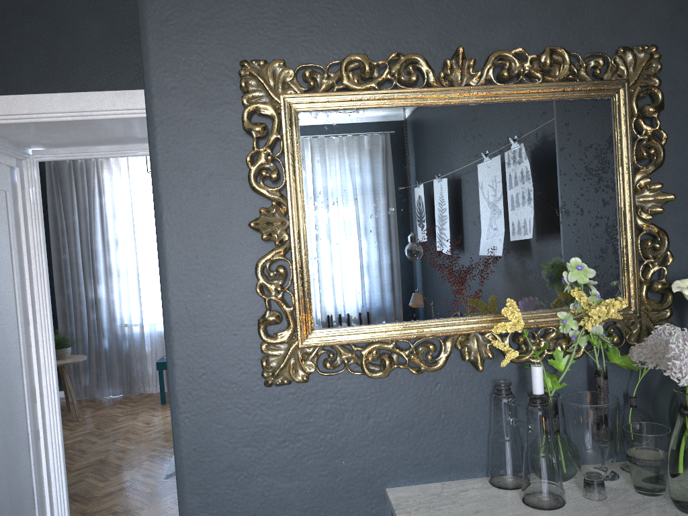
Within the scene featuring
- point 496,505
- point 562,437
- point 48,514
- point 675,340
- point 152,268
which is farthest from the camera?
point 152,268

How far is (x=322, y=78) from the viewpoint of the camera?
4.63 feet

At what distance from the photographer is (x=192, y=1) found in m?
1.40

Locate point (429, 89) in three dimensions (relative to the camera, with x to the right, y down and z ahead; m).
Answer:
(0.21, -0.43, 1.43)

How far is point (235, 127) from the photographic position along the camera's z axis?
55.7 inches

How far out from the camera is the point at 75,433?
5.58 metres

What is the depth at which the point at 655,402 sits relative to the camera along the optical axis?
1.55 m

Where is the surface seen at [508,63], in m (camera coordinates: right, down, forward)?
(0.40, -0.49, 1.43)

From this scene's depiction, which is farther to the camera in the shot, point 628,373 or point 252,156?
point 628,373

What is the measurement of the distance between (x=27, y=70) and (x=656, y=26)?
2.29m

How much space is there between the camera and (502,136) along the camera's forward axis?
1464mm

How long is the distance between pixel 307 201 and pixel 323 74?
0.98ft

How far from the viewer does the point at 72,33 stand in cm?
245

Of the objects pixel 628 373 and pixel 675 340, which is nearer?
pixel 675 340

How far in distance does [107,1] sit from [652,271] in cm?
228

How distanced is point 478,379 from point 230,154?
825 millimetres

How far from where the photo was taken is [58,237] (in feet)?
22.4

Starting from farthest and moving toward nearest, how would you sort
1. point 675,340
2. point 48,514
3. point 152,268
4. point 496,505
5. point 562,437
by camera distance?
point 152,268 > point 48,514 > point 562,437 > point 496,505 > point 675,340

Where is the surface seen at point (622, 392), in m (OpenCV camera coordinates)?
(0.72, 0.32, 1.54)

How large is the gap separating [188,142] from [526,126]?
821mm

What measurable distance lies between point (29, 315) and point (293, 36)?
258 cm

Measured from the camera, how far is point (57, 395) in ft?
11.2

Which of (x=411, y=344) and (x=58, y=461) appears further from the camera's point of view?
(x=58, y=461)
